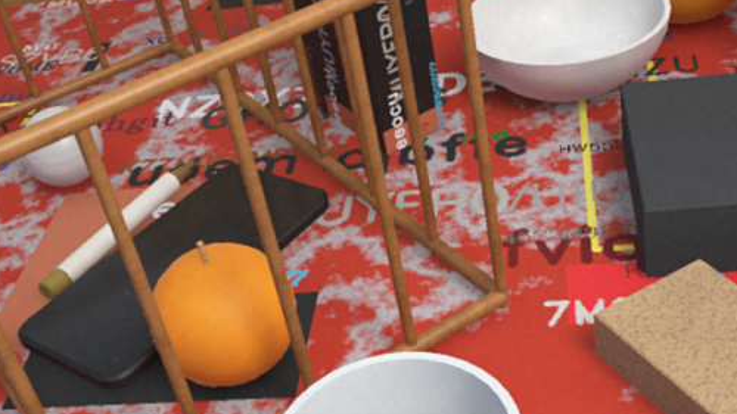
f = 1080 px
nearest to cam (the bowl @ column 569, row 31|the marker @ column 103, row 234) ... The marker
range to the box @ column 705, row 176 ... 463 mm
straight-line distance the phone @ column 105, row 299 to the marker @ column 103, row 234 ... 51 mm
the box @ column 705, row 176–the bowl @ column 569, row 31 distance ... 207 mm
farther-by the phone @ column 105, row 299 vs the surface at column 720, row 289 ... 87 mm
distance camera to the surface at column 100, row 55 ... 709 mm
